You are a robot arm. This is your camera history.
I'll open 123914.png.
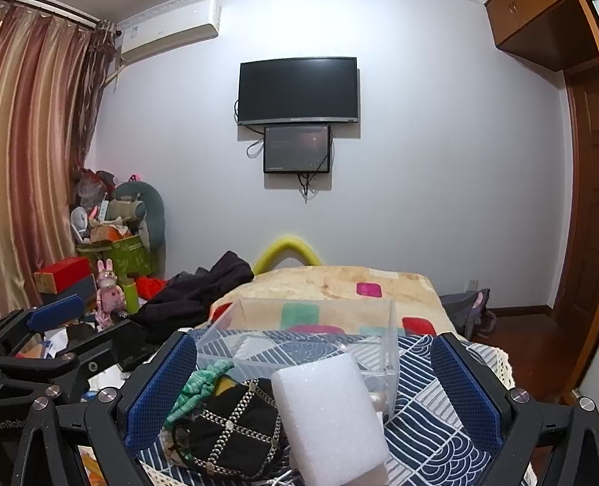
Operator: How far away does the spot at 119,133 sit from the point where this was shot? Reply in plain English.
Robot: The spot at 119,133 sits about 1.76 metres away.
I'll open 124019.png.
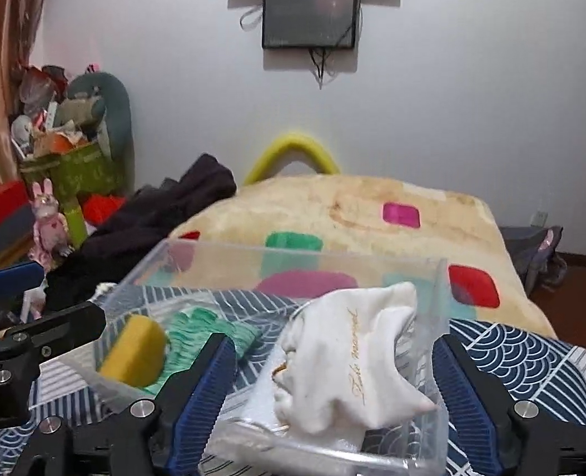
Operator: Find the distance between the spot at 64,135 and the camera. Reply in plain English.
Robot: Roughly 1.29 metres.
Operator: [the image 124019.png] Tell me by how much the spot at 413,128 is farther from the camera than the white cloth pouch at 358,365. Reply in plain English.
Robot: Depth difference is 1.23 metres.
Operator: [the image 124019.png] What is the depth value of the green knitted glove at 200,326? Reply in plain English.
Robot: Roughly 0.29 metres.
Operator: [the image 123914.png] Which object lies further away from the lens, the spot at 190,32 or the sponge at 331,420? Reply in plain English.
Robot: The spot at 190,32 sits farther back.
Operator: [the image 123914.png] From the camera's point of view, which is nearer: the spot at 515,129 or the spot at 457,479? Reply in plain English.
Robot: Looks like the spot at 457,479.
